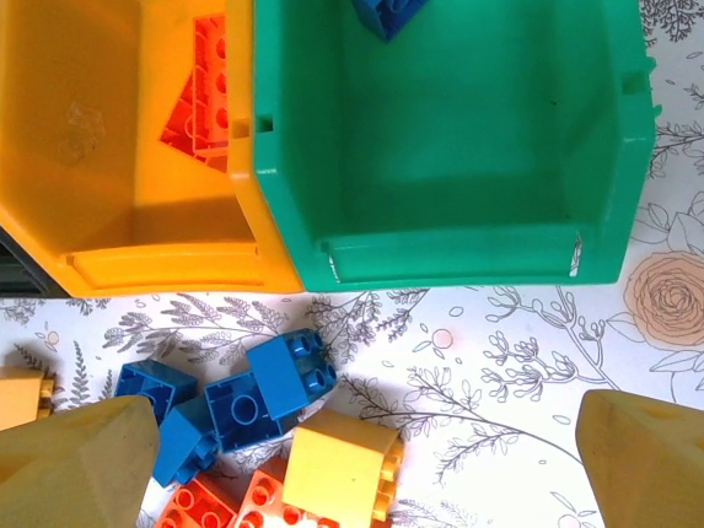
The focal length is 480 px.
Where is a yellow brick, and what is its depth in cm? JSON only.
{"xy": [339, 468], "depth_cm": 19.0}
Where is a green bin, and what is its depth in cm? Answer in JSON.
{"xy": [456, 252], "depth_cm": 17.7}
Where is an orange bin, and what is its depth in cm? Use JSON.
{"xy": [125, 263], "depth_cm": 21.2}
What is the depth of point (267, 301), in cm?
24.0
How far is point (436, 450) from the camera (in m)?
0.211
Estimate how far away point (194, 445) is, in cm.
20.8
